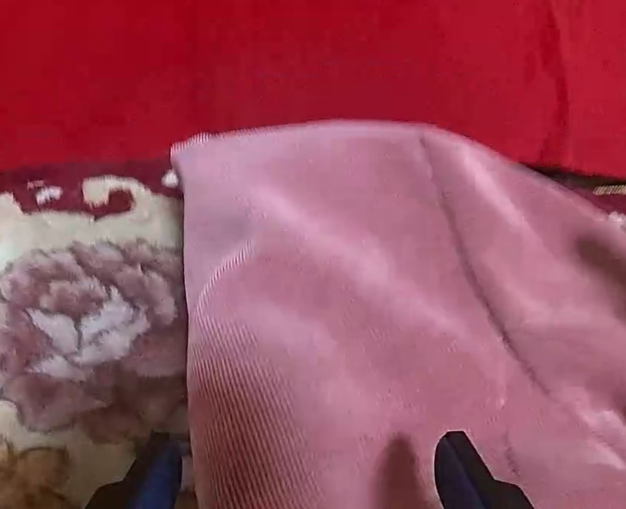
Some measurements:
Operator: distance camera the pink ribbed garment at pixel column 383, row 344
Answer in cm.
Robot: It's roughly 15.1 cm from the lens.
Operator: Estimate the distance from the camera to the surface at column 195, row 149. Answer in cm.
Robot: It's roughly 22.0 cm from the lens.
Operator: What's the distance from my viewpoint to the large red cushion at pixel column 194, row 4 (cm)?
Robot: I'd estimate 37.4 cm.
Operator: Range to the surface at column 611, row 262 (cm)?
Robot: Somewhere near 17.2 cm.
Operator: Determine whether the surface at column 205, row 492 is positioned farther from the camera than the surface at column 340, row 149.
Robot: No.
Operator: Camera distance of the surface at column 572, row 446 (cm)?
Robot: 13.2 cm from the camera.
Operator: What is the range offset of the surface at column 262, row 218 behind the surface at column 352, row 463 (cm)?
Robot: Roughly 6.2 cm farther from the camera.
